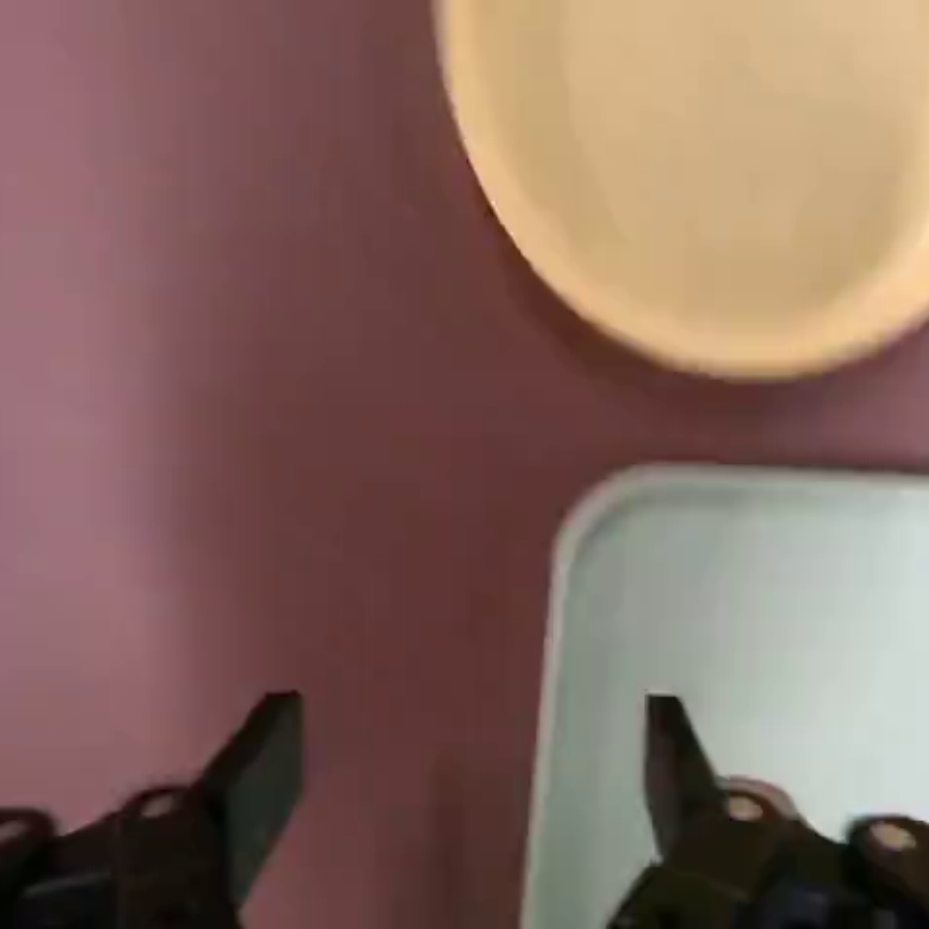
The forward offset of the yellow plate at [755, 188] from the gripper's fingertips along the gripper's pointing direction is 3.9 inches.
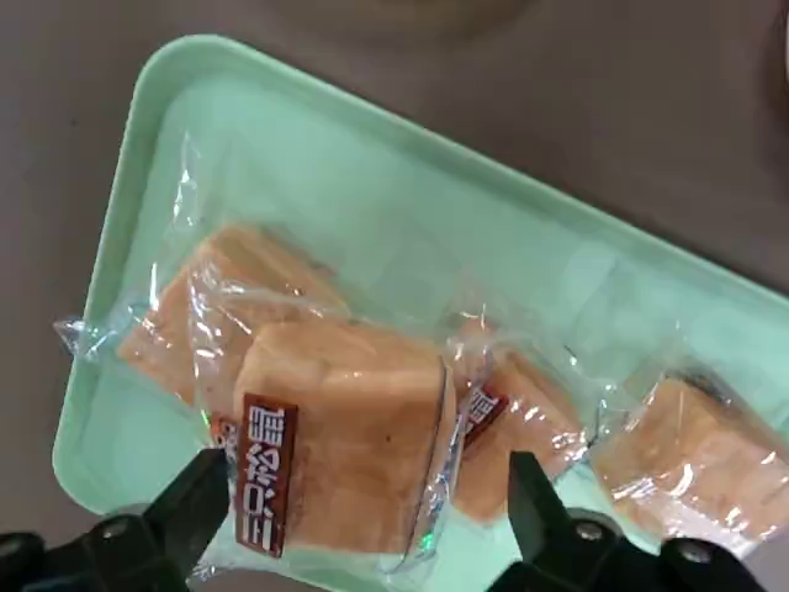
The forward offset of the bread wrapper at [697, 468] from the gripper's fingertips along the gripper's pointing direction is 2.4 inches.
